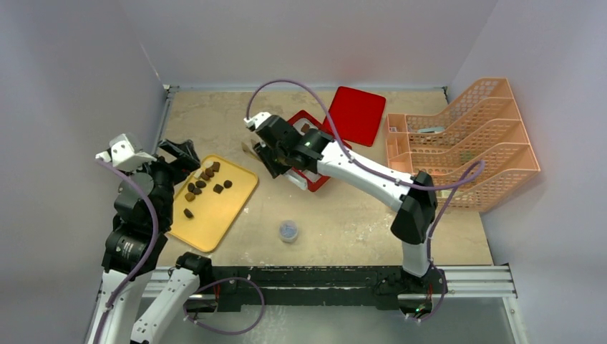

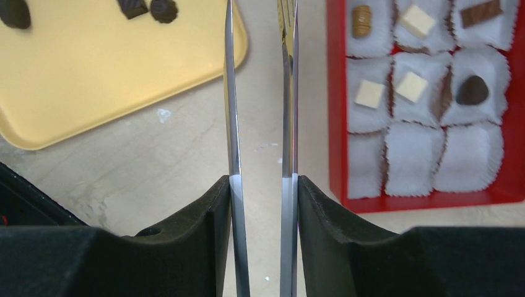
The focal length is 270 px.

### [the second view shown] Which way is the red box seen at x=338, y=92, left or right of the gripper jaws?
right

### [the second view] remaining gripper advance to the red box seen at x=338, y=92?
5.3in

